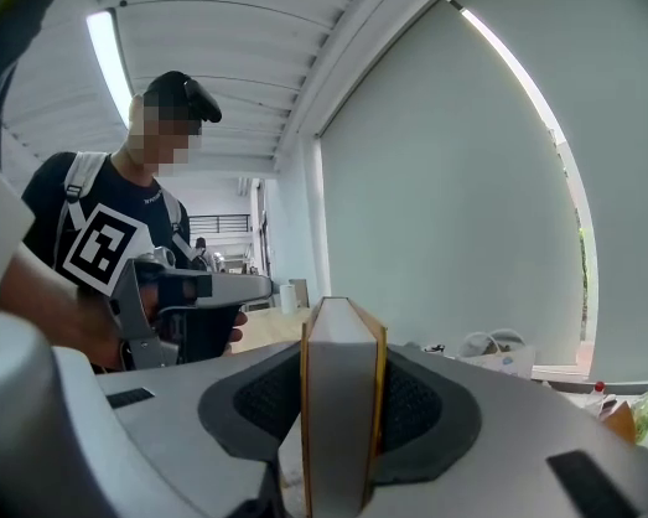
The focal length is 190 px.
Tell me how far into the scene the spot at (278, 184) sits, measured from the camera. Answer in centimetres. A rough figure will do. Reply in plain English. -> The camera sees the spot at (278, 184) at a depth of 281 centimetres.
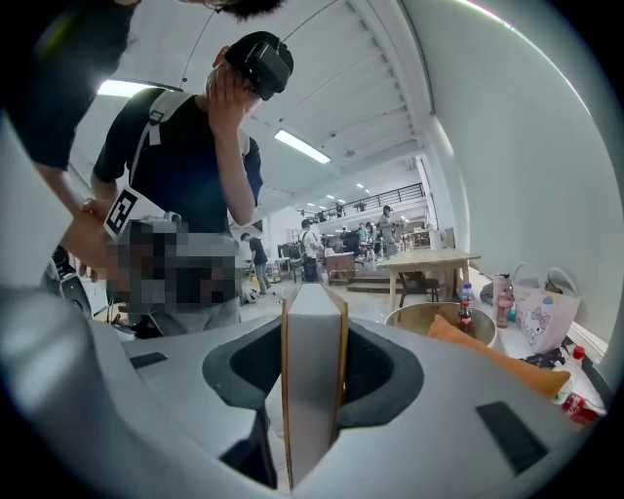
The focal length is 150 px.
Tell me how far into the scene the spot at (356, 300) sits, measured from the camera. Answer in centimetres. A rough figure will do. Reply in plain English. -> The camera sees the spot at (356, 300) at a depth of 236 centimetres.
